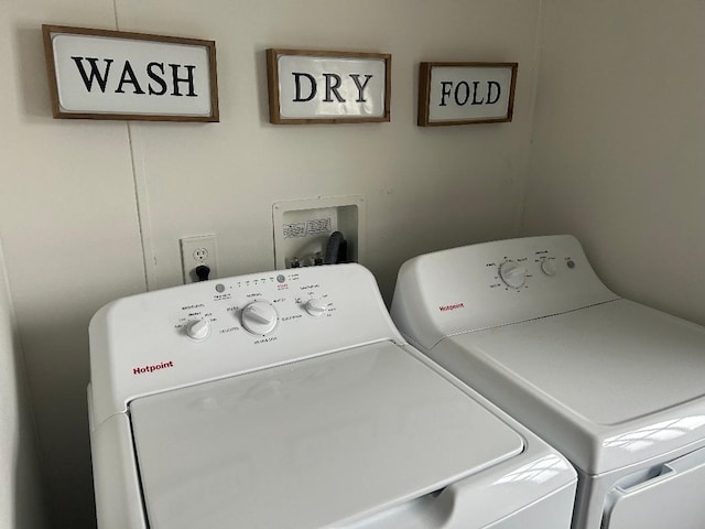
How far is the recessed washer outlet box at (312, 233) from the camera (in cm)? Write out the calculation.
Endpoints: (273, 232), (365, 232)
Actual size ≈ 22.2 cm
Size in the image = 365 - 273 = 92 px
Focal length ≈ 550 px
Depth = focal length × actual size / size in the image = 550 × 22.2 / 92 = 132.7 cm
